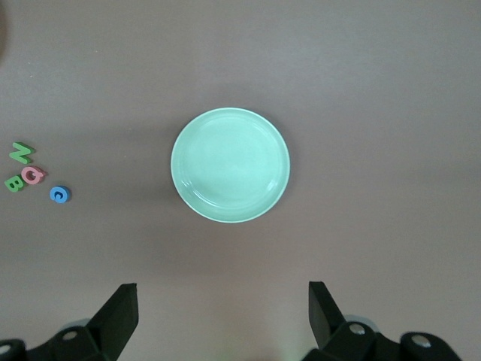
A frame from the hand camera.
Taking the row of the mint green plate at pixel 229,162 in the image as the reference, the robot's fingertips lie below it.
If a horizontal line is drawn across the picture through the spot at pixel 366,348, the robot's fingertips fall above it.
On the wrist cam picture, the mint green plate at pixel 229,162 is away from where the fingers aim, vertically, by 5.4 cm up.
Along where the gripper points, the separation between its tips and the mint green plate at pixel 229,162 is 35.1 cm.
